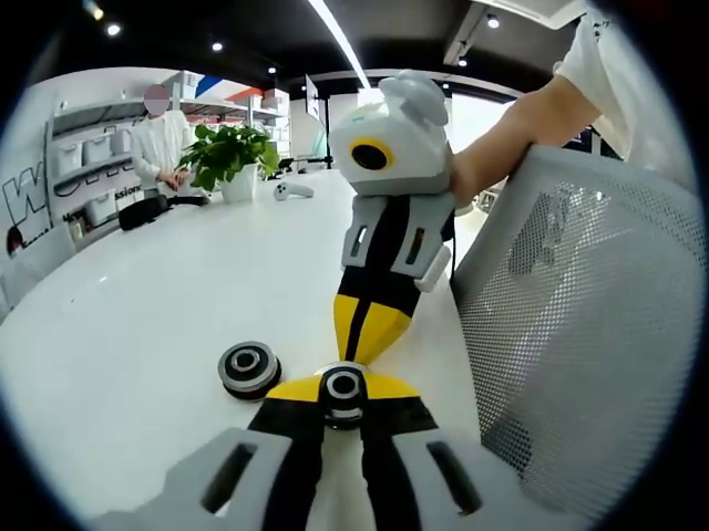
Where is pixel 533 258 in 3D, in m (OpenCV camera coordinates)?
(0.162, -0.010, 0.162)

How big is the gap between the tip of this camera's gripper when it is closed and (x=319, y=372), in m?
0.023

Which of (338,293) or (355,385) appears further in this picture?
(338,293)

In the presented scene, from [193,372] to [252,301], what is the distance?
101 mm

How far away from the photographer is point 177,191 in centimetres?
94.2

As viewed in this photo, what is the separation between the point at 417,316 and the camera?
0.675ft

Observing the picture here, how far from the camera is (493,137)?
186mm

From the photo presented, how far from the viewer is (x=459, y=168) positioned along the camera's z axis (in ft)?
0.620

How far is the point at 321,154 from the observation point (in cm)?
203.6

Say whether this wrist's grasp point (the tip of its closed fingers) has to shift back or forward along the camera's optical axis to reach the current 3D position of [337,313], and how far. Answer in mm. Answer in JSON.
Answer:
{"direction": "forward", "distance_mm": 43}

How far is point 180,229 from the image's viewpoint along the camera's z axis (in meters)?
0.486

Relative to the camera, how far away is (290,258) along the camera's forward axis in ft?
1.035

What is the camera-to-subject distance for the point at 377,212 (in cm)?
17.0

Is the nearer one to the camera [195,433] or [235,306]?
[195,433]

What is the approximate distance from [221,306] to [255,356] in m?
0.109

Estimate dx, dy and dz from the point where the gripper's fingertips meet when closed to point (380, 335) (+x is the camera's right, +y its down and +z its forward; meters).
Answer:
(0.014, -0.018, 0.021)

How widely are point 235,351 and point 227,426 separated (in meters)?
0.054

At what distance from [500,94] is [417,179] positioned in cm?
612.9

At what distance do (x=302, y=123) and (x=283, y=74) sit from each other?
1.429 meters

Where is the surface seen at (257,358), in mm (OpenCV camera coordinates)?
(-60, 58, 135)

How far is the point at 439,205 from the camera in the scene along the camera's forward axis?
0.468 ft

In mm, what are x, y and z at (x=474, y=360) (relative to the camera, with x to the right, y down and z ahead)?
(112, 82, 179)

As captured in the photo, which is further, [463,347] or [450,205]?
[463,347]

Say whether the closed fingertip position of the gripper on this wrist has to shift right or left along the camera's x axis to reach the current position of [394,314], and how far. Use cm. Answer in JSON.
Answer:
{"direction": "right", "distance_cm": 2.2}

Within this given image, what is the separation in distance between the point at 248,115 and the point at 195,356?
3.848 metres

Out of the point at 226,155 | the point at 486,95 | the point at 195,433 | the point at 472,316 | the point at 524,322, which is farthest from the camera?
the point at 486,95

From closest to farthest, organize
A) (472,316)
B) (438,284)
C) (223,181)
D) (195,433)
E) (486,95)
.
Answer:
(195,433), (472,316), (438,284), (223,181), (486,95)
